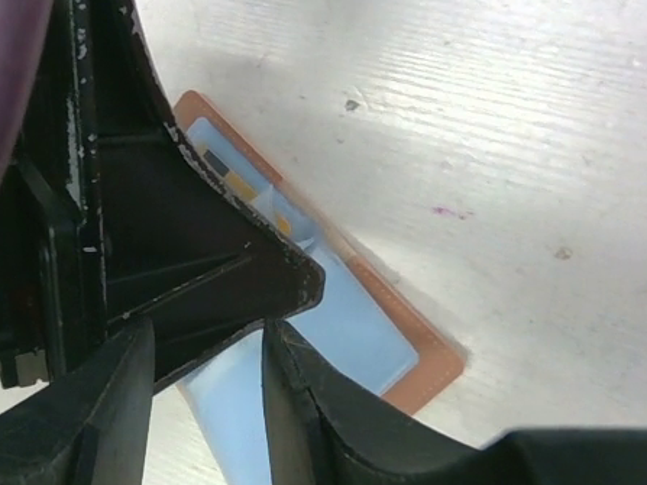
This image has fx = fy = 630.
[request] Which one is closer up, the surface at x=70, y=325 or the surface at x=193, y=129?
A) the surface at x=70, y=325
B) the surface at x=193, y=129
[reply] A) the surface at x=70, y=325
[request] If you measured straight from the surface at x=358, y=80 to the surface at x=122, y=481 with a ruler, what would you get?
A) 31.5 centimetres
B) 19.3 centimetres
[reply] B) 19.3 centimetres
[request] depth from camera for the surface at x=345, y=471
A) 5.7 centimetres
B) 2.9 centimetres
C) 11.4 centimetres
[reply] A) 5.7 centimetres
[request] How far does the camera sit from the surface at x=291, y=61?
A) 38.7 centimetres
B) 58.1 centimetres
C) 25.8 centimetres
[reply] C) 25.8 centimetres
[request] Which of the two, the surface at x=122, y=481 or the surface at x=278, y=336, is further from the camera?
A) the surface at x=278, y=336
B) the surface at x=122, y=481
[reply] A) the surface at x=278, y=336
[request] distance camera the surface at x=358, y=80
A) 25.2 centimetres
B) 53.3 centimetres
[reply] A) 25.2 centimetres
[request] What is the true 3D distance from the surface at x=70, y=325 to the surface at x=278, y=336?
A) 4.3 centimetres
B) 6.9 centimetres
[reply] A) 4.3 centimetres
